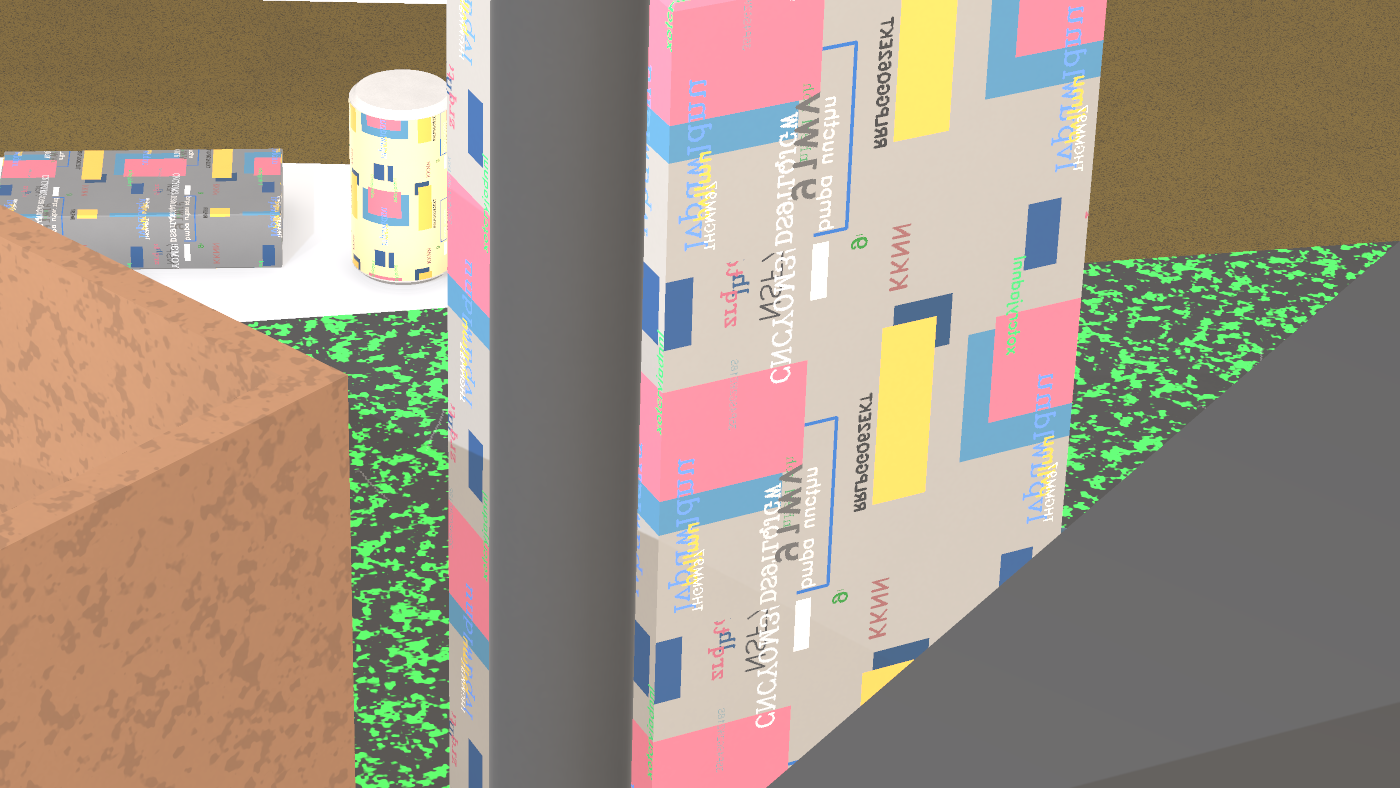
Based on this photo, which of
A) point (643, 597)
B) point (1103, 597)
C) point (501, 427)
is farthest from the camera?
point (643, 597)

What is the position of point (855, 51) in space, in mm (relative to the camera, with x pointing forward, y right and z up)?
(534, 21, 46)

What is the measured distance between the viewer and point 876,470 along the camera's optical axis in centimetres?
57.0

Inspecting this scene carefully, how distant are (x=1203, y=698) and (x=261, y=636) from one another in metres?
0.156

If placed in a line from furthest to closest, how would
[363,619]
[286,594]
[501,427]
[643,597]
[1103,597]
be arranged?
1. [363,619]
2. [643,597]
3. [286,594]
4. [1103,597]
5. [501,427]

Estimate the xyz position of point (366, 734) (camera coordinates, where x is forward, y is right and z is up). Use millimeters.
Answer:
(717, -60, -61)

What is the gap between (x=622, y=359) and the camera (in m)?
0.303

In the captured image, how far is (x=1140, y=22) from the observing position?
2917 millimetres

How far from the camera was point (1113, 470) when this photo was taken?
804 mm

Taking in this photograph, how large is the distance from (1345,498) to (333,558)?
0.475 feet

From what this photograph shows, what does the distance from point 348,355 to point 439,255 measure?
1.676 metres

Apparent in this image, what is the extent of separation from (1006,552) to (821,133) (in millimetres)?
83

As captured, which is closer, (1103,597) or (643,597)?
(1103,597)

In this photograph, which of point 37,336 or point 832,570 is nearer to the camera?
point 37,336

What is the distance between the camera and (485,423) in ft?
1.998

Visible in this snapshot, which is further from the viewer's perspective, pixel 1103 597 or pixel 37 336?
pixel 37 336

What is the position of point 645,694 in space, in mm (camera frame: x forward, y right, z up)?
(574, -8, -43)

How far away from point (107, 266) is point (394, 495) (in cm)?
28.0

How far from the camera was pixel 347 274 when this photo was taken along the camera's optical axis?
252.1cm

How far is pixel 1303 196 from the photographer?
2.683 metres

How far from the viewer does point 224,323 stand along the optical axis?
1.635ft

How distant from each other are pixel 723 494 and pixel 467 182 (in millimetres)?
69

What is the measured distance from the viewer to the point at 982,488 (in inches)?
22.88
